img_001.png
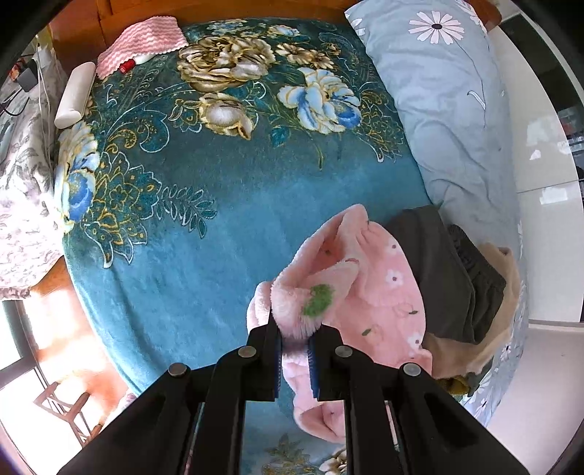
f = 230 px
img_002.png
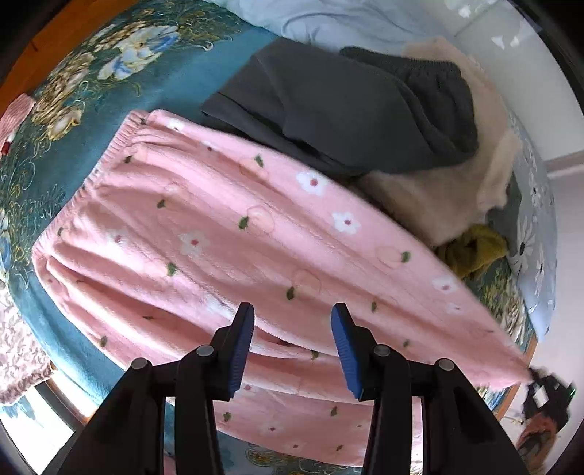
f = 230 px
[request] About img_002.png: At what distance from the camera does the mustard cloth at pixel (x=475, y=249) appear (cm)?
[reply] 24.8 cm
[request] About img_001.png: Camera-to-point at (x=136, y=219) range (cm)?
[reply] 27.4 cm
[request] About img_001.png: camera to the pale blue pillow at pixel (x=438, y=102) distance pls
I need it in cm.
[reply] 36.9 cm
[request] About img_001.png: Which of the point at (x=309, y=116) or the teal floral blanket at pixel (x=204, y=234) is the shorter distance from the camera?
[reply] the teal floral blanket at pixel (x=204, y=234)
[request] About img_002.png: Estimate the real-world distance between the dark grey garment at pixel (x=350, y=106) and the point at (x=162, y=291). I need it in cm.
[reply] 28.2 cm
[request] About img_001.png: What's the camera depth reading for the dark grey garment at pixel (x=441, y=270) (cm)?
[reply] 33.8 cm
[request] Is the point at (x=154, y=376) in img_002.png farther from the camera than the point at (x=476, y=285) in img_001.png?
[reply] no
